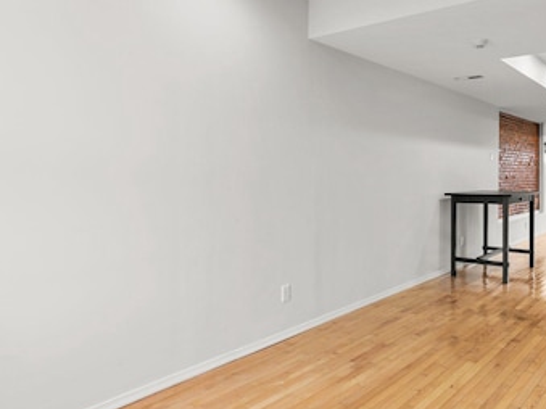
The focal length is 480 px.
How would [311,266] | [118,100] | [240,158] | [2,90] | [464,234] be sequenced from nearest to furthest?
[2,90]
[118,100]
[240,158]
[311,266]
[464,234]

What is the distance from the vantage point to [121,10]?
8.52 feet

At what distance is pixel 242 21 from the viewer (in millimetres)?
3236

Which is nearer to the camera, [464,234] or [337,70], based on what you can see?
[337,70]

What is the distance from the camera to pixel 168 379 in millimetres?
2924

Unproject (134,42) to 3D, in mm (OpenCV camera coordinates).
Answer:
(-757, -901, 2661)

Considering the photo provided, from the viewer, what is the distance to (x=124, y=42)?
8.59ft

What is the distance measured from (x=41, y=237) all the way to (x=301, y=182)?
196cm

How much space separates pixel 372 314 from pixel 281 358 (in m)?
1.25

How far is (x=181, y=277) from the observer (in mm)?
2965

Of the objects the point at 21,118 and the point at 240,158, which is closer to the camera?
the point at 21,118

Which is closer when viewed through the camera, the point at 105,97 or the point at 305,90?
the point at 105,97

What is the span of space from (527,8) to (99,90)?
2.67 m

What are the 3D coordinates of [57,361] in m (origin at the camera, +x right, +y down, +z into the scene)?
(-1.03, 0.75, 2.46)

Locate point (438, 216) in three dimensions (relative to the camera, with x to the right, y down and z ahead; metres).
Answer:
(2.04, 0.14, 5.72)

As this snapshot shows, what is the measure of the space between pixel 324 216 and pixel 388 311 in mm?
1114

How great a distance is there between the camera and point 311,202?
3.87 meters

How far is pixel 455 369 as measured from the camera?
3.04 m

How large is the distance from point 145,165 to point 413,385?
6.62ft

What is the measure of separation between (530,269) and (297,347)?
3.98 metres

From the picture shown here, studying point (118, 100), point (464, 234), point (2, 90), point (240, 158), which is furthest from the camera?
point (464, 234)

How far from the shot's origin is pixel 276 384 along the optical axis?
292 cm

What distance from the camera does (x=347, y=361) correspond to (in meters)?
3.23
